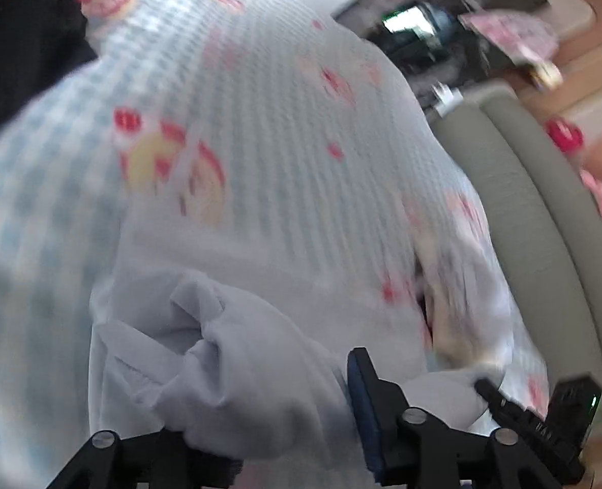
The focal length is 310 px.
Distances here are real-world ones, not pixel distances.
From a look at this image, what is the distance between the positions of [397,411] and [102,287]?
7.01 inches

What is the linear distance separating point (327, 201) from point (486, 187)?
3.226 feet

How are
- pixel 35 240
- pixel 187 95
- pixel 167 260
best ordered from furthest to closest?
pixel 187 95
pixel 167 260
pixel 35 240

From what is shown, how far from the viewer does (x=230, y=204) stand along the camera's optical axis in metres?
0.30

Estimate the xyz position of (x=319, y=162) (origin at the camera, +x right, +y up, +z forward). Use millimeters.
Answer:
(30, 132, 494)

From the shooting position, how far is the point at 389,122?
3.018 feet

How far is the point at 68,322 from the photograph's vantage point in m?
0.14

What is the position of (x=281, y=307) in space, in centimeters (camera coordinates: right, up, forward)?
(-1.8, -5.7, 28.3)

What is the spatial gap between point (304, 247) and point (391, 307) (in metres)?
0.16

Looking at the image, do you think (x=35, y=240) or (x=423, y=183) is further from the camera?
(x=423, y=183)

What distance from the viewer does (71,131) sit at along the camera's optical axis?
0.671 feet

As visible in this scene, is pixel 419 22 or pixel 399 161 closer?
pixel 399 161

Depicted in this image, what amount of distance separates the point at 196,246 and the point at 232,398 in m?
0.20

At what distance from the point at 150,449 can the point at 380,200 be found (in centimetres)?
58.7

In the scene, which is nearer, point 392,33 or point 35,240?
point 35,240

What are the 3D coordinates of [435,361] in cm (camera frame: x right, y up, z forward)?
(21.3, -17.9, 43.5)

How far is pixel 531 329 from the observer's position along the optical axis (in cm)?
76.4

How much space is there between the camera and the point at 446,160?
1.05m

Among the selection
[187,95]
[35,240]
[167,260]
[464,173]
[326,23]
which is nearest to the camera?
[35,240]

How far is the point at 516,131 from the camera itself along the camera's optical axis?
1.14 metres

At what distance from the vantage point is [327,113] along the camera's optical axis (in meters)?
0.65

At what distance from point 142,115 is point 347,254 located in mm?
301

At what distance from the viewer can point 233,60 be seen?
48.0 cm
